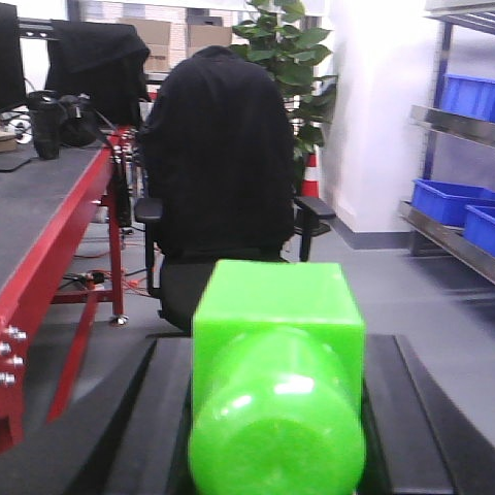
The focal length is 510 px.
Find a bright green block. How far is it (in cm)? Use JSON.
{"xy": [278, 327], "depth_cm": 8.9}
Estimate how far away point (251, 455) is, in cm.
7.6
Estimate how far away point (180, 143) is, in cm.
181.6
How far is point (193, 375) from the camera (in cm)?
9.3
